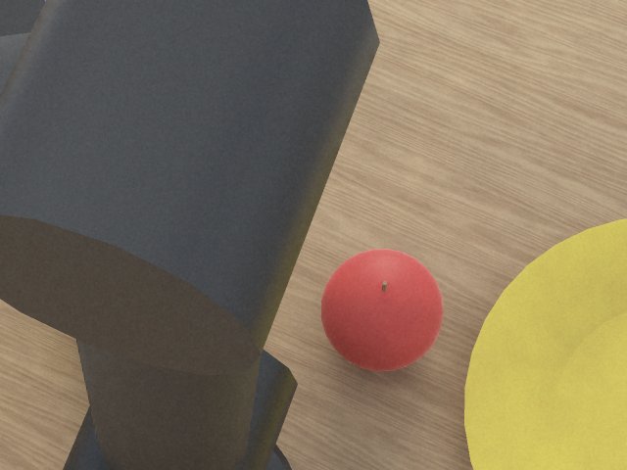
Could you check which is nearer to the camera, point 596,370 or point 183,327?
point 183,327

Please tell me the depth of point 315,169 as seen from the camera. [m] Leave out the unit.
0.418

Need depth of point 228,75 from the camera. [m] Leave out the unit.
0.395

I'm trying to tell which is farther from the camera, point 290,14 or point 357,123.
point 357,123

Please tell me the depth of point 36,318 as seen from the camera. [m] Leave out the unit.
0.451

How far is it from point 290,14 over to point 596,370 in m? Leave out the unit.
0.580

